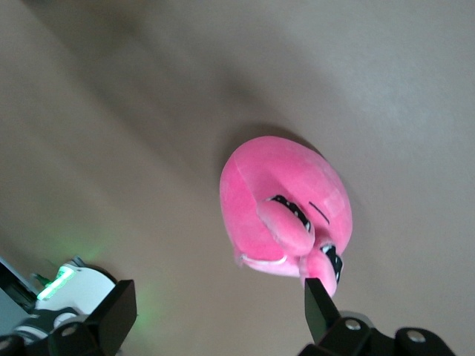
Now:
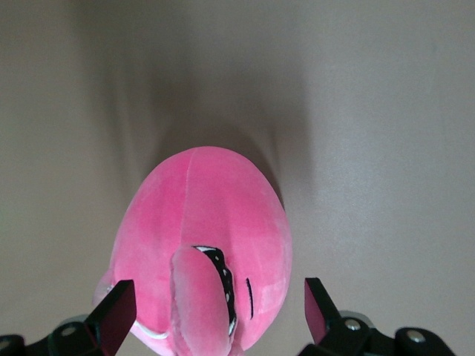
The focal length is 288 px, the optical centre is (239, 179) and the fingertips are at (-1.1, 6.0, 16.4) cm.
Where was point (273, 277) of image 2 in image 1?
[326, 192]
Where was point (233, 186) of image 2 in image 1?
[267, 157]
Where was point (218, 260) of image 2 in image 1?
[280, 199]
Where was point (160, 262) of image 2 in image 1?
[256, 223]
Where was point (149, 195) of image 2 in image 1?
[227, 195]
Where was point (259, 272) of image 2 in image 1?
[314, 194]
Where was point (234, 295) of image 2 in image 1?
[304, 214]
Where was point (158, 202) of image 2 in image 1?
[234, 195]
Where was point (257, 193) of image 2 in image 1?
[285, 151]
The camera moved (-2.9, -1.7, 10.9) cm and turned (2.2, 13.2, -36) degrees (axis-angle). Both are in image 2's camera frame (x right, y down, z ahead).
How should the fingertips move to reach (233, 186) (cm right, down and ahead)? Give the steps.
In image 1: (267, 157)
Lens distortion: small
Without the rotation = (267, 157) rotated by (-2.2, -13.2, 36) degrees = (209, 168)
Disparity in x = 209 - 233 = -24 px
Pixels from centre = 209 - 239 = -30 px
Depth = (focal length * move right - pixels from centre * move ahead) / disparity = (288 * (-2.9) - (-30) * 10.9) / (-24) = (-835.2 - (-327)) / (-24) = -508.2 / (-24) = 21.2 cm
Right of the camera = (x - centre x) * depth / focal length = (233 - 239) * 21.2 / 288 = -0.4 cm
Down from the camera = (y - centre y) * depth / focal length = (186 - 179) * 21.2 / 288 = 0.5 cm
Offset = (right, down, depth) - fingertips = (-0.4, 0.5, 21.2) - (-1.1, 6.0, 16.4) = (0.7, -5.5, 4.8) cm
Is that point where the fingertips would close? no
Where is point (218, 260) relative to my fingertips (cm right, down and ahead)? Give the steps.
In image 1: (280, 199)
Lens distortion: small
Without the rotation = (280, 199) rotated by (-2.2, -13.2, 36) degrees = (195, 210)
Disparity in y = 210 - 260 = -50 px
Pixels from centre = 210 - 179 = 31 px
Depth = (focal length * move down - pixels from centre * move ahead) / disparity = (288 * (-1.7) - 31 * 10.9) / (-50) = (-489.6 - 337.9) / (-50) = -827.5 / (-50) = 16.6 cm
Right of the camera = (x - centre x) * depth / focal length = (218 - 239) * 16.6 / 288 = -1.2 cm
Down from the camera = (y - centre y) * depth / focal length = (260 - 179) * 16.6 / 288 = 4.7 cm
Offset = (right, down, depth) - fingertips = (-1.2, 4.7, 16.6) - (-1.1, 6.0, 16.4) = (-0.1, -1.3, 0.2) cm
Is that point where the fingertips would close? maybe
